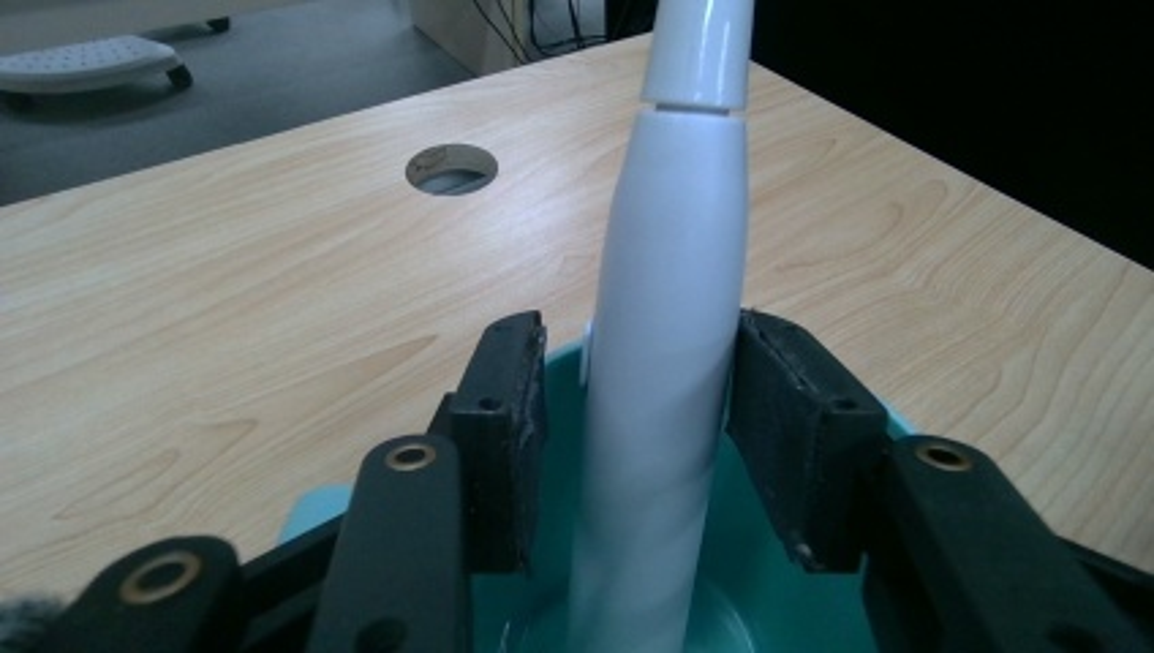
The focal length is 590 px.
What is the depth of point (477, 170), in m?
0.319
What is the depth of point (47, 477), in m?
0.192
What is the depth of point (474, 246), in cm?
27.9
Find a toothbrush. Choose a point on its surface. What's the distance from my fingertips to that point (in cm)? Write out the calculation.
Where the fingertips would meet: pixel (630, 360), depth ≈ 11.2 cm
Toothbrush: pixel (660, 355), depth ≈ 9.0 cm
Forward = object depth - fingertip depth = 9.0 - 11.2 = -2.2 cm
Right of the fingertips ≈ 0.2 cm
Down from the fingertips ≈ -0.2 cm
Total distance = √(forward² + right² + down²) = √((-2.2)² + 0.2² + (-0.2)²) = 2.2 cm
